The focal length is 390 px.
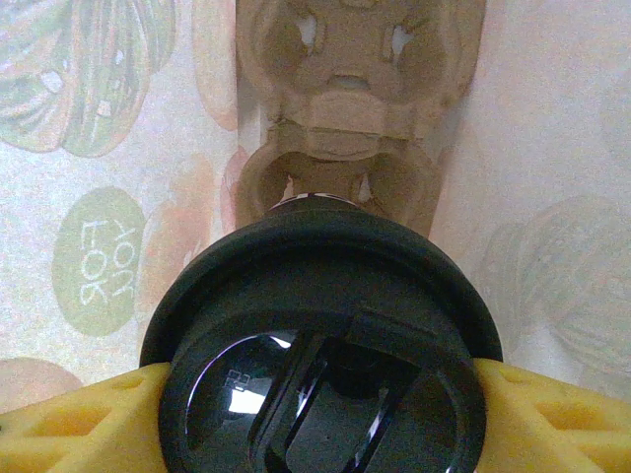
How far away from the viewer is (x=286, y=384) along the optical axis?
75mm

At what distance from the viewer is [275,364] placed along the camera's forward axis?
0.246 ft

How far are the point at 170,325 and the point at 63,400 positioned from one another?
0.91 inches

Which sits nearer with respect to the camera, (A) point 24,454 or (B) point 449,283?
(A) point 24,454

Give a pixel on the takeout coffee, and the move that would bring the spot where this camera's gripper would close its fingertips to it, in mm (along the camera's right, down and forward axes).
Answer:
(320, 325), offset (0, -20, -27)

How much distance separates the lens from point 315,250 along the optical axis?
0.081 metres

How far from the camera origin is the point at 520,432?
0.065 metres

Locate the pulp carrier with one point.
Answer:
(345, 108)

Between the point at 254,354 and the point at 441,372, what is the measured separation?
1.38 inches

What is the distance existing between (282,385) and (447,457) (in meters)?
0.038

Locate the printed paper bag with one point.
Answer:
[89, 148]

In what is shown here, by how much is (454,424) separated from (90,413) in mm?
70

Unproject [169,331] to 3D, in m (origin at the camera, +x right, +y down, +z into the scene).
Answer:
(-0.033, 0.021, 0.085)

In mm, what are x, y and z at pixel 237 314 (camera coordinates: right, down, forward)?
(-14, 14, 67)

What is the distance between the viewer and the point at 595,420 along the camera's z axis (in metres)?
0.067

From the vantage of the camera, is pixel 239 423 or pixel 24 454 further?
pixel 239 423

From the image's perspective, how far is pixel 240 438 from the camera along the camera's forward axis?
0.261 feet

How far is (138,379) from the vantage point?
0.081 meters

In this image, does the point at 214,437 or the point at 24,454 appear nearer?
the point at 24,454

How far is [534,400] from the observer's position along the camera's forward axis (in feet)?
0.231
